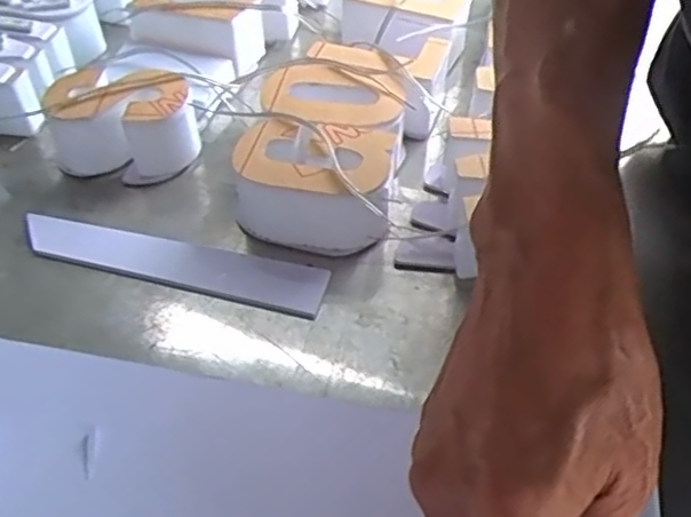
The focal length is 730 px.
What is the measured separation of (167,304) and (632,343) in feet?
0.785

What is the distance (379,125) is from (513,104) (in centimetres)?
16.2

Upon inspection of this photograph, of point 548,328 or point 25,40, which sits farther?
point 25,40

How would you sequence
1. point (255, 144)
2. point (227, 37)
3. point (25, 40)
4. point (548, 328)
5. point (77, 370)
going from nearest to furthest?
point (548, 328) → point (77, 370) → point (255, 144) → point (25, 40) → point (227, 37)

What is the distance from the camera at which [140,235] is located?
41.8 centimetres

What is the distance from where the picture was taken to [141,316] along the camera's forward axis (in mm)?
375

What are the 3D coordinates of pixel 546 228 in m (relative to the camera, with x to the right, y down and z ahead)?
(0.063, -0.010, 0.231)

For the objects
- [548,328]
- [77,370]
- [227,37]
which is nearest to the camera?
[548,328]

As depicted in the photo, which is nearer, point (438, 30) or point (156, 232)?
point (156, 232)

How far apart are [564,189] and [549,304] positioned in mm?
38

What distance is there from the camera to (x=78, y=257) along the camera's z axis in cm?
40.5

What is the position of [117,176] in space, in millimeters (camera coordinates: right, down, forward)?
(-141, -51, 453)

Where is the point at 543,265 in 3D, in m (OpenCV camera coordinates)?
(0.062, 0.002, 0.229)

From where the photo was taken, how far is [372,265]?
40.5 centimetres

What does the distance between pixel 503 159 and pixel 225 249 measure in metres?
0.197

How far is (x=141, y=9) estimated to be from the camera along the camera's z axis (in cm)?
51.6

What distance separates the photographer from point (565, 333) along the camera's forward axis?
22.0 cm

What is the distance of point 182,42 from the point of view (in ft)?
1.843

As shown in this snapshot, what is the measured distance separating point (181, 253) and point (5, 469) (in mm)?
139

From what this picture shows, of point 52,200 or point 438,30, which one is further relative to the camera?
point 438,30

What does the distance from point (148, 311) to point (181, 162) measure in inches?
4.40

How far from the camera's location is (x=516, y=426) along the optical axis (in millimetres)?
218

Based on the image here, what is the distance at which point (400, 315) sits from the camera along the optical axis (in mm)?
379
